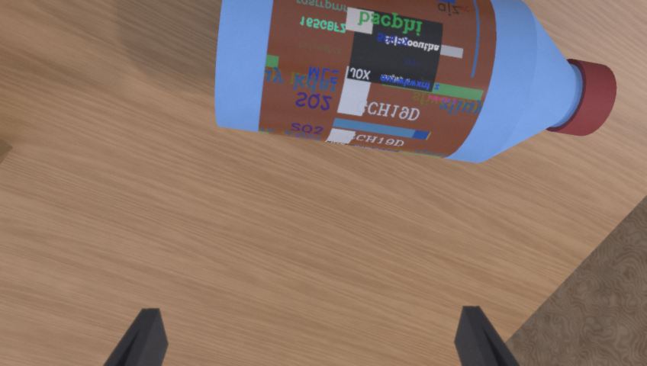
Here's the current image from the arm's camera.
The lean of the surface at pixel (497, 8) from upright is 27 degrees.
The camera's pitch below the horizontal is 61 degrees.
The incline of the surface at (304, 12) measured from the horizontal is 33 degrees.
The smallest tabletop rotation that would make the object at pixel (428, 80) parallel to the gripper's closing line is 10 degrees.
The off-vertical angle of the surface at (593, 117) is 78 degrees.
